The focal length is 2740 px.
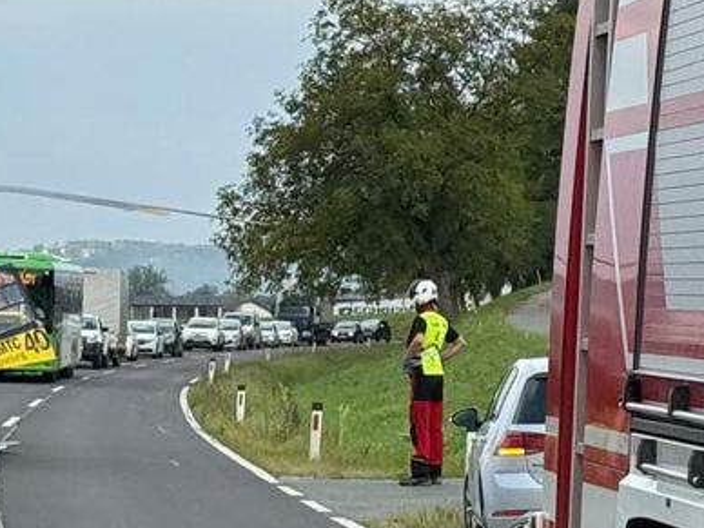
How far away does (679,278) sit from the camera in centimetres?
655

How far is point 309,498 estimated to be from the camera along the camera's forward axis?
2729cm

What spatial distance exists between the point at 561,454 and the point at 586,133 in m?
0.93

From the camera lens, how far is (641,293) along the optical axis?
6.96 metres

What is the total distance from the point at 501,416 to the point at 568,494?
10.9 m

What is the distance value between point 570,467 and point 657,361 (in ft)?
3.78

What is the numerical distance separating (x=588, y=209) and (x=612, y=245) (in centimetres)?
45

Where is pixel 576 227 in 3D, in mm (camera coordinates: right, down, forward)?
(648, -105, 7894)

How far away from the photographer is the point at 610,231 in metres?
7.39

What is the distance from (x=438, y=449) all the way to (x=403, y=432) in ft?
55.5

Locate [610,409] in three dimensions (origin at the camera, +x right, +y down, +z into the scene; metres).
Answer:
(0.69, 0.39, 7.26)

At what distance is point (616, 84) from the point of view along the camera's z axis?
7527 millimetres

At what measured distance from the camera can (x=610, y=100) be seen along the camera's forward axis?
24.9 feet

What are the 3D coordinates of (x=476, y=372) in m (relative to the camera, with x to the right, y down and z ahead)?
(2.45, 2.14, 53.77)

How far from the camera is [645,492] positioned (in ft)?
22.3

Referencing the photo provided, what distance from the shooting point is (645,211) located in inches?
275

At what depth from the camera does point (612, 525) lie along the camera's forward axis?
7205 mm
